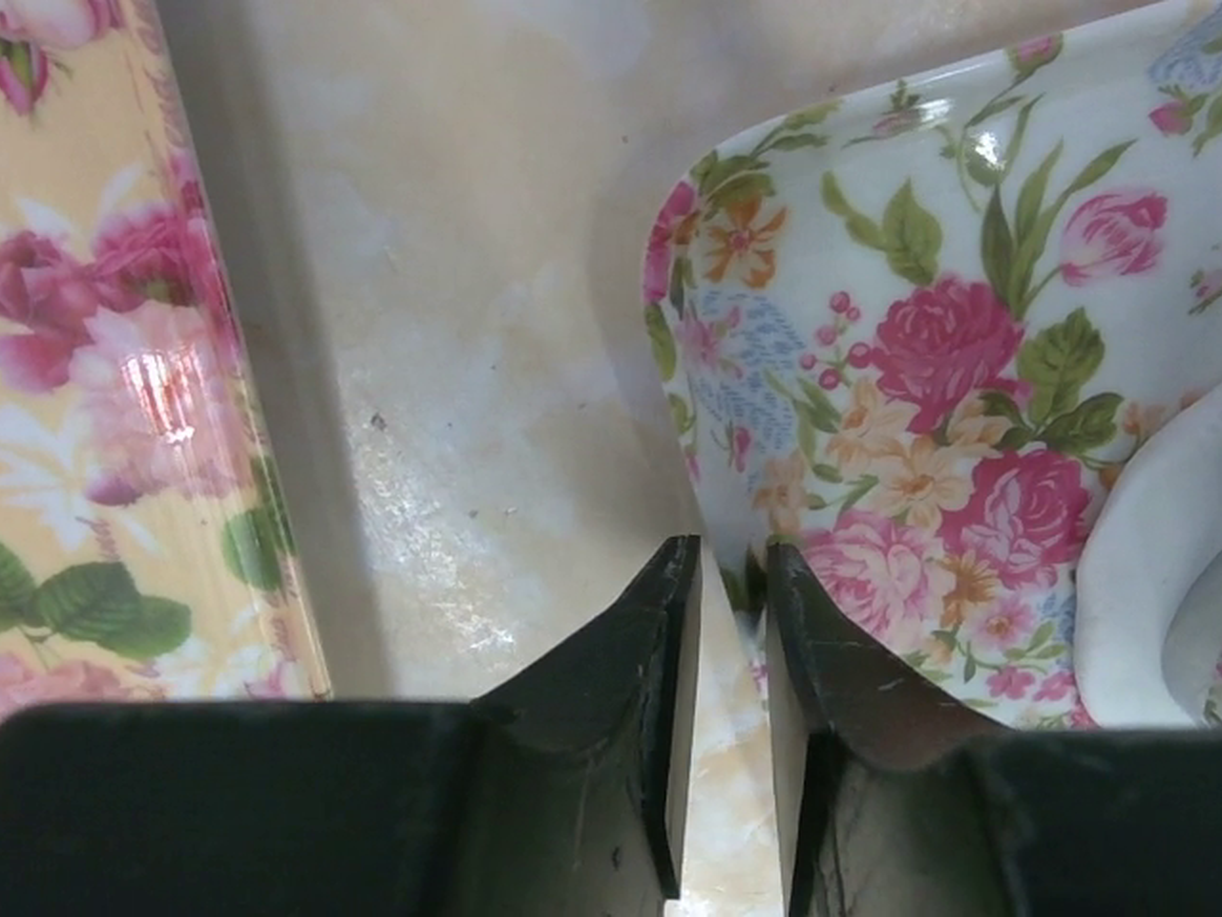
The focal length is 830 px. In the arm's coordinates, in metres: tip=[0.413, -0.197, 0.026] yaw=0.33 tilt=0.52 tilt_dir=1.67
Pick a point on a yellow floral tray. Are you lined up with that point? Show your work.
Yellow floral tray: at (102, 564)
Spot straight below the gripper: (722, 553)
Gap right in the picture ≈ -0.105 m
Gap up in the picture ≈ 0.006 m
Picture right, in the arm's axes = (cos(yaw), sin(yaw)) = (cos(0.33), sin(0.33)) = (0.946, 0.324)
Picture up, in the arm's axes = (-sin(yaw), cos(yaw)) = (-0.324, 0.946)
Move = gap right * picture right + gap up * picture up = -0.105 * (0.946, 0.324) + 0.006 * (-0.324, 0.946) = (-0.101, -0.028) m
New position = tip + move = (0.413, -0.197) + (-0.101, -0.028) = (0.312, -0.225) m
Distance to move = sqrt((-0.101)^2 + (-0.028)^2) = 0.105 m
Lined up (within 0.02 m)? 0.105 >= 0.02, so no
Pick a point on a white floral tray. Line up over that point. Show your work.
White floral tray: at (978, 258)
Spot straight below the gripper: (722, 553)
Gap right in the picture ≈ 0.043 m
Gap up in the picture ≈ 0.054 m
Picture right, in the arm's axes = (cos(yaw), sin(yaw)) = (cos(0.33), sin(0.33)) = (0.946, 0.324)
Picture up, in the arm's axes = (-sin(yaw), cos(yaw)) = (-0.324, 0.946)
Move = gap right * picture right + gap up * picture up = 0.043 * (0.946, 0.324) + 0.054 * (-0.324, 0.946) = (0.023, 0.065) m
New position = tip + move = (0.413, -0.197) + (0.023, 0.065) = (0.436, -0.132) m
Distance to move = sqrt(0.023^2 + 0.065^2) = 0.069 m
Lined up before the move (within 0.02 m)? 0.069 >= 0.02, so no
